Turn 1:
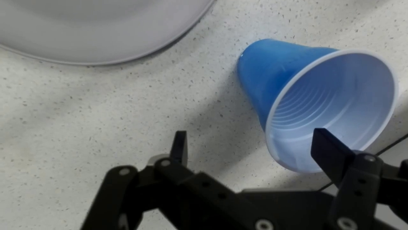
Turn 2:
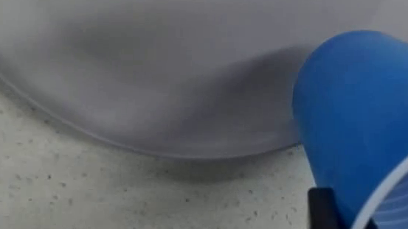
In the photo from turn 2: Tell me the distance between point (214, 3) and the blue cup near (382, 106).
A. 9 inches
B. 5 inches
B
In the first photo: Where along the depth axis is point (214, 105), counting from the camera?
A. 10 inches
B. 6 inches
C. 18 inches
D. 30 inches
A
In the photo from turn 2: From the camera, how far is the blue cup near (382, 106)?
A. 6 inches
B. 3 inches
A
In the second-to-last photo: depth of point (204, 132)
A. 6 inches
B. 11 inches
B
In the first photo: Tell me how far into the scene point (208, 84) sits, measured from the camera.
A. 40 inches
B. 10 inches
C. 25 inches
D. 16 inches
B
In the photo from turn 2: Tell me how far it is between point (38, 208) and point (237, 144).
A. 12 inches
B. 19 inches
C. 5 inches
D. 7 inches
C
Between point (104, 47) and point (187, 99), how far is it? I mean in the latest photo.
2 inches
